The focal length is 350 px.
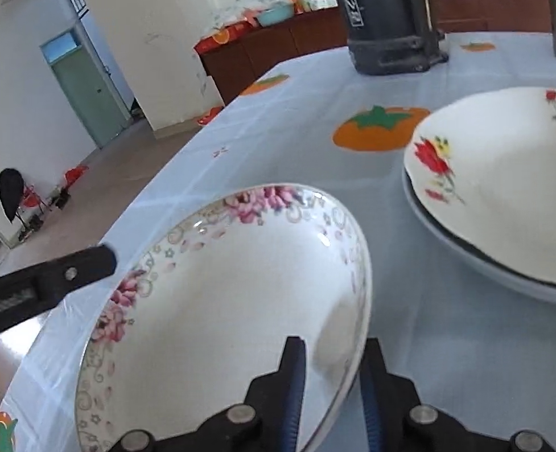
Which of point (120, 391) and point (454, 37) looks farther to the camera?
point (454, 37)

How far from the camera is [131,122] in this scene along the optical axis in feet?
18.392

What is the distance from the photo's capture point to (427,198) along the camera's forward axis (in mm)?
142

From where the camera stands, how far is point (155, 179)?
1.342ft

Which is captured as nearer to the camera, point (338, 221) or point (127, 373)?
point (338, 221)

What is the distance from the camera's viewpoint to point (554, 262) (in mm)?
106

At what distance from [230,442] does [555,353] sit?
0.408ft

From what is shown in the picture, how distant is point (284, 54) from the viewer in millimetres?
2180

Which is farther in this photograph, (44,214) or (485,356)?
(44,214)

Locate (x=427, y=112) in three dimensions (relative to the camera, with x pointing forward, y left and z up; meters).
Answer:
(0.279, -0.128, 0.104)

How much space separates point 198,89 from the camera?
2.977 m

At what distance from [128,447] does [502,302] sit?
0.488 ft

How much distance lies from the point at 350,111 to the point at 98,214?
316.4cm

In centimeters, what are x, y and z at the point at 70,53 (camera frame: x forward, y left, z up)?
(443.5, 344.9, 283.2)

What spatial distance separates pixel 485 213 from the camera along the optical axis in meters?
0.153

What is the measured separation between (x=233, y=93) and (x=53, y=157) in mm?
3637

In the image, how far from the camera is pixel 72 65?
451.6 cm

